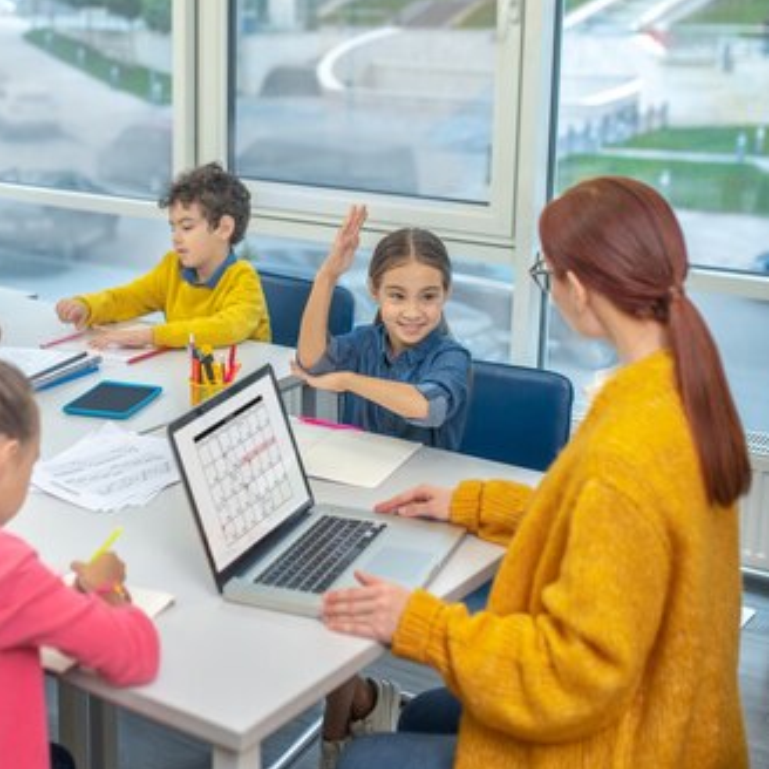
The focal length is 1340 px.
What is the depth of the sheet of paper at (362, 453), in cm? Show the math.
Opposite edges: (293, 427), (417, 452)
Actual span ≈ 25.0 cm
Span in pixels = √((417 − 293)² + (452 − 427)²) = 126 px
Distance = focal length × actual span ÷ span in pixels = 1340 × 25.0 ÷ 126 = 265.9 cm
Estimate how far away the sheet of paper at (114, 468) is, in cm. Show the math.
Opposite edges: (34, 489), (168, 444)
Actual span ≈ 26.6 cm
Span in pixels = √((168 − 34)² + (489 − 444)²) = 141 px
Distance = focal length × actual span ÷ span in pixels = 1340 × 26.6 ÷ 141 = 252.8 cm
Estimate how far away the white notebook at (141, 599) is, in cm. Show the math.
Opposite edges: (41, 665), (167, 592)
Actual span ≈ 21.5 cm
Span in pixels = √((167 − 41)² + (665 − 592)²) = 146 px
Distance = focal length × actual span ÷ span in pixels = 1340 × 21.5 ÷ 146 = 197.3 cm
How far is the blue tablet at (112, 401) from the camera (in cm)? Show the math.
Opposite edges: (63, 411), (162, 388)
Actual span ≈ 22.3 cm
Span in pixels = √((162 − 63)² + (411 − 388)²) = 102 px
Distance = focal length × actual span ÷ span in pixels = 1340 × 22.3 ÷ 102 = 293.0 cm
